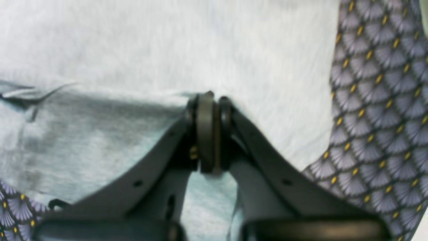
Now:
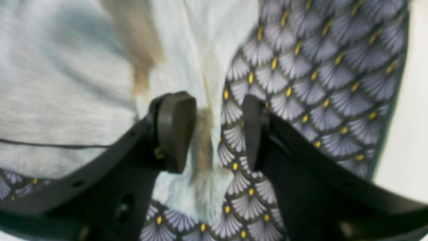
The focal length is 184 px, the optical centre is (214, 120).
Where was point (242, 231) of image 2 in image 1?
out of view
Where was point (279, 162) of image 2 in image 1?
on the gripper
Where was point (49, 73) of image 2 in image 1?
hidden
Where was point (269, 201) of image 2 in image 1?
out of view
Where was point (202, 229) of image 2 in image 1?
out of view
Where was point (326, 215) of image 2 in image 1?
on the gripper
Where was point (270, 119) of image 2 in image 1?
on the gripper
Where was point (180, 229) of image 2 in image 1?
out of view
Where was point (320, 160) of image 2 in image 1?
on the gripper
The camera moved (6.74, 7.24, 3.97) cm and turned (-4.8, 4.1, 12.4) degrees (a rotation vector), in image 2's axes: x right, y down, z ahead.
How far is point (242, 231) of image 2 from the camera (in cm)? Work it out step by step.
Same point in image 1: out of view, so can't triangulate
Depth by eye ≈ 17.6 cm
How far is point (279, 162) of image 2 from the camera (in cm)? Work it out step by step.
Same point in image 1: it moves with the camera, so can't triangulate
Depth by eye ≈ 7.8 cm
